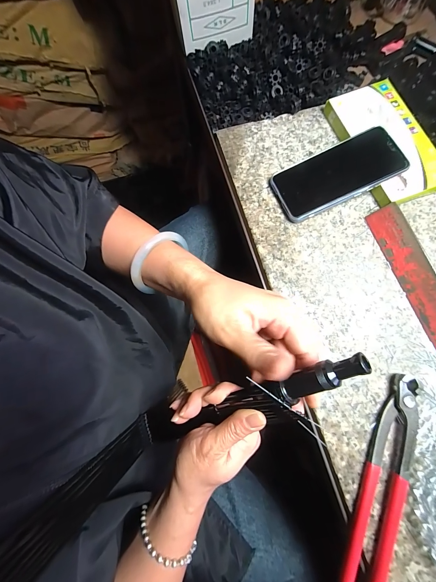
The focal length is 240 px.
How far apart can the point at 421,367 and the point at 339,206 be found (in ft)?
0.698

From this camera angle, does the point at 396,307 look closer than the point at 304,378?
No

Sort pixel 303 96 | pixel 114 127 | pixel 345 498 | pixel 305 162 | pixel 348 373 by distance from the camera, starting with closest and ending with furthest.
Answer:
pixel 348 373, pixel 345 498, pixel 305 162, pixel 303 96, pixel 114 127

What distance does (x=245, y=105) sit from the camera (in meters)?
0.370

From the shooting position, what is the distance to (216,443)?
0.207 metres

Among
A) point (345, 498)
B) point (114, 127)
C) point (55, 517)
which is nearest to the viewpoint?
point (55, 517)

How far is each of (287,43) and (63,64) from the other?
739 millimetres

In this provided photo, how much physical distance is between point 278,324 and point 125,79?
980 millimetres

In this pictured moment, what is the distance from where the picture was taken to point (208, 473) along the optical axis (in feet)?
0.683

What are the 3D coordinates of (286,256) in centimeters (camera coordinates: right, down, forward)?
(8.8, -4.5, 30.1)

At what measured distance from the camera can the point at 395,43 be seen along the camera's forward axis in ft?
1.283

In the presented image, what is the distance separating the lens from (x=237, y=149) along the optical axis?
33.9cm

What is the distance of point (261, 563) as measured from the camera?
0.337m

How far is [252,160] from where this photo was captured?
333mm

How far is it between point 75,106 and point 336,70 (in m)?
0.952

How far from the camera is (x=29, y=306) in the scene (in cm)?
17.7

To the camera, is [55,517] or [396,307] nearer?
[55,517]

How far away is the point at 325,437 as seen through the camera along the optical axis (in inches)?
10.10

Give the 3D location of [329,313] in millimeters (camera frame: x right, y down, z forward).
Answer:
(133, 25, 284)

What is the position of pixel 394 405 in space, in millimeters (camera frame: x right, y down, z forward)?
(184, 117, 251)

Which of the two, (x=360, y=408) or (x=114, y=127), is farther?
(x=114, y=127)

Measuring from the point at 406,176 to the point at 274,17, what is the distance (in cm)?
36.0

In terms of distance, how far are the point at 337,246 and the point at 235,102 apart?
28.3 centimetres
